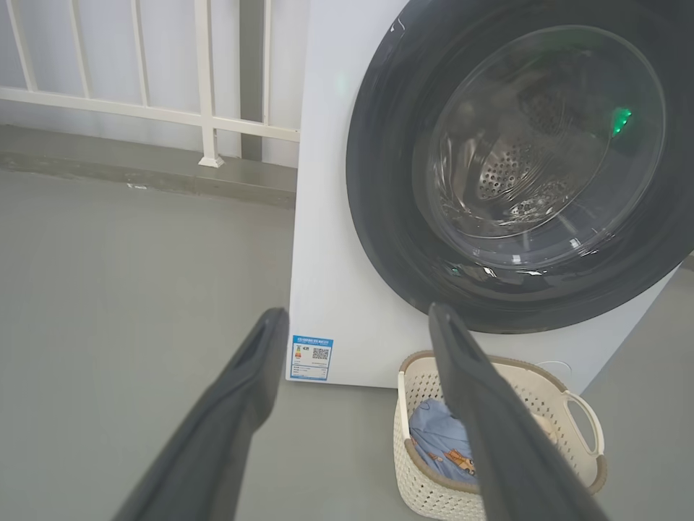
Query: Please compute the straight-line distance between pixel (16, 298) and the white railing at pixel (123, 108).
A. 1.726 meters
B. 1.115 meters
C. 0.721 meters
Result: C
Query: Please compute the straight-line distance between the door at pixel (384, 181) and pixel (609, 325).
A. 0.247 meters
B. 0.466 meters
Result: B
Query: Please compute the straight-line distance between pixel (16, 213) and pixel (17, 488).
A. 1.728 meters
B. 0.790 meters
Result: B
Query: Please compute the straight-line distance between pixel (204, 156) and pixel (423, 50).
A. 2.246 meters
B. 1.079 meters
C. 9.728 meters
D. 4.674 meters
Result: B
Query: The white railing at pixel (123, 108) — depth?
A. 2.198 meters
B. 1.164 meters
Result: B
